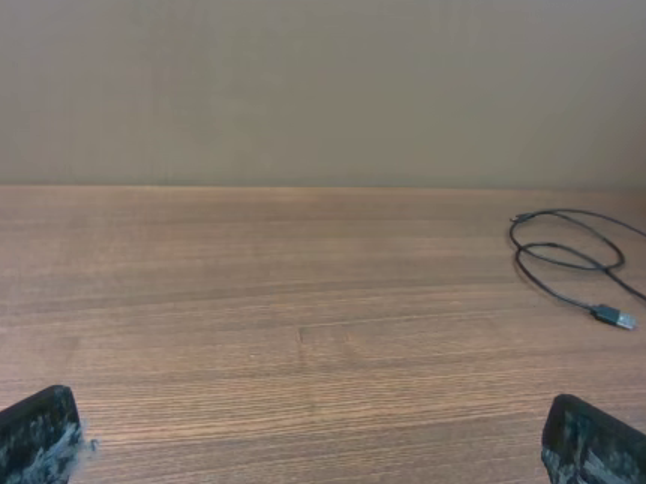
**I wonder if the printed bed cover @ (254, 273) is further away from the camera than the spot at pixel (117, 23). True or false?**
No printed bed cover visible

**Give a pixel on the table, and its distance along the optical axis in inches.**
(318, 294), 16.8 inches

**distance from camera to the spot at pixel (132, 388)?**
About 12.4 inches

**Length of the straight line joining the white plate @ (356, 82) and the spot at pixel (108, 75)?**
Not visible

